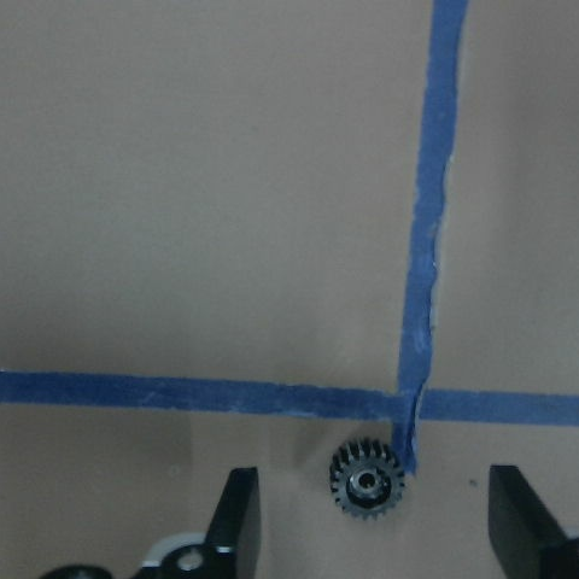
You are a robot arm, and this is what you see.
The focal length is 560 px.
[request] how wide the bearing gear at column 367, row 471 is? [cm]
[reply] 2.2 cm
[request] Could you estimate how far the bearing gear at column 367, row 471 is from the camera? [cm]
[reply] 16.7 cm
